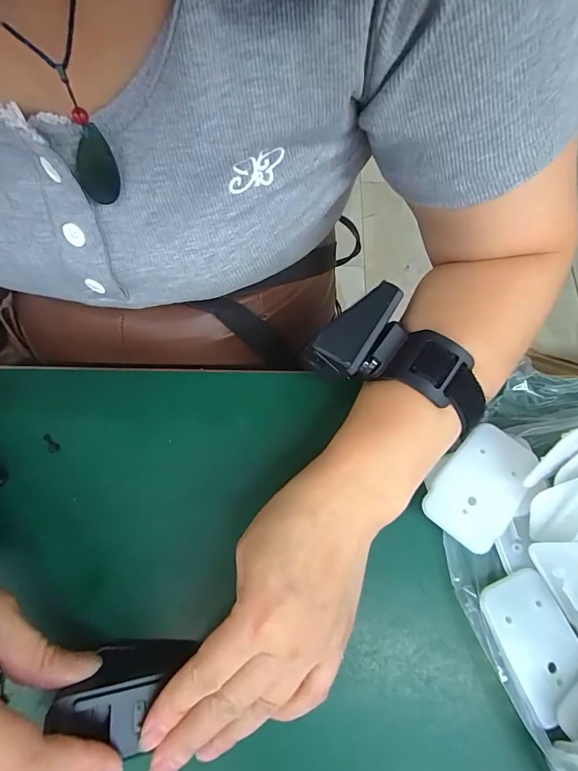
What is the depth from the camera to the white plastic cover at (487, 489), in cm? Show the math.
Opposite edges: (516, 440), (447, 534)
Actual size across the view ≈ 6.8 cm
Size in the image = √((516 - 447)² + (534 - 440)²) = 117 px
Focal length ≈ 390 px
Distance from the camera = focal length × actual size / size in the image = 390 × 6.8 / 117 = 22.7 cm
